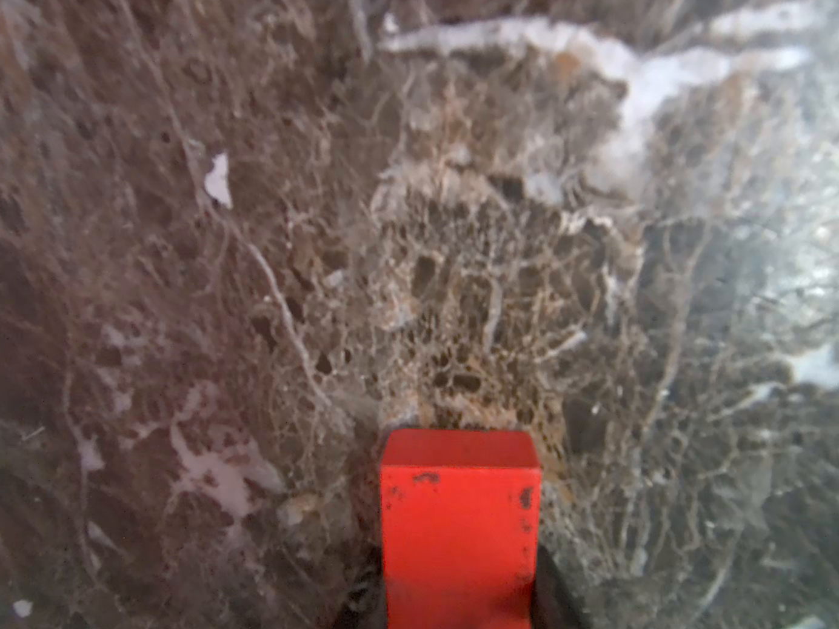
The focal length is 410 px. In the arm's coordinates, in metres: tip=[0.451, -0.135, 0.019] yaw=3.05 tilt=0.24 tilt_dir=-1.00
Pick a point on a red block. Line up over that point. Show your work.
Red block: pixel (459, 512)
Spot straight below the gripper: (460, 567)
Gap right in the image ≈ 0.002 m
Gap up in the image ≈ 0.023 m
Image right, in the arm's axes = (cos(yaw), sin(yaw)) = (cos(3.05), sin(3.05)) = (-0.996, 0.091)
Image up, in the arm's axes = (-sin(yaw), cos(yaw)) = (-0.091, -0.996)
Move = gap right × image right + gap up × image up = 0.002 × (-0.996, 0.091) + 0.023 × (-0.091, -0.996) = (-0.004, -0.023) m
New position = tip + move = (0.451, -0.135) + (-0.004, -0.023) = (0.447, -0.158) m
Length of the move = √((-0.004)² + (-0.023)²) = 0.023 m
Lined up before the move (within 0.02 m)? 0.023 ≥ 0.02, so no
